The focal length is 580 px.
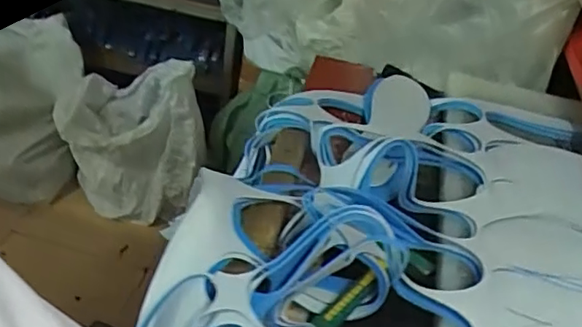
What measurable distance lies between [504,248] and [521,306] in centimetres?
8.6

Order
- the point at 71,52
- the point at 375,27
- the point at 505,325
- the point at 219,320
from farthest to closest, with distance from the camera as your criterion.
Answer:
the point at 71,52 > the point at 375,27 > the point at 505,325 > the point at 219,320

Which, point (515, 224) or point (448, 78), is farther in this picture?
point (448, 78)

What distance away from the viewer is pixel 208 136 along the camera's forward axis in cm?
195.9

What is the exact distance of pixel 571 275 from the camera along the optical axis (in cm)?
66.9

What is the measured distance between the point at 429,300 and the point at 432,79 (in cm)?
66.6

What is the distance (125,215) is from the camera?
1912 millimetres

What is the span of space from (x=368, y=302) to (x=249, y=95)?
114.6cm

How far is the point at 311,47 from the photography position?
143.9 cm

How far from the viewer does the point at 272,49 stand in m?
1.625

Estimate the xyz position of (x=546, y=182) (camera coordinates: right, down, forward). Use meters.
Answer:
(0.351, 0.026, 0.791)

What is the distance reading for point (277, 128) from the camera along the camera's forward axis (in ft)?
2.655

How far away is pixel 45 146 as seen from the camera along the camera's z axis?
150.0 centimetres

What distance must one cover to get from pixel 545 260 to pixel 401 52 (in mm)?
580

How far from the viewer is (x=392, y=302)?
0.639m

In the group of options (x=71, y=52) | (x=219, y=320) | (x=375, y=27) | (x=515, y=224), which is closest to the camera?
(x=219, y=320)

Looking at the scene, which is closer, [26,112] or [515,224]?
[515,224]

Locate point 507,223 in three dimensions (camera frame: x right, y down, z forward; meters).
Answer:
(0.275, 0.076, 0.729)

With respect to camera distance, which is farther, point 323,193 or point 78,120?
point 78,120

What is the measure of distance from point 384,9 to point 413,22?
0.058m

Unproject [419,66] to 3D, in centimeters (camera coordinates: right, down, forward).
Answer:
(25.8, -19.5, 115.4)

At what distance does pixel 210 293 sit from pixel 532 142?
56.6 cm

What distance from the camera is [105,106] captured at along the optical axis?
69.48 inches
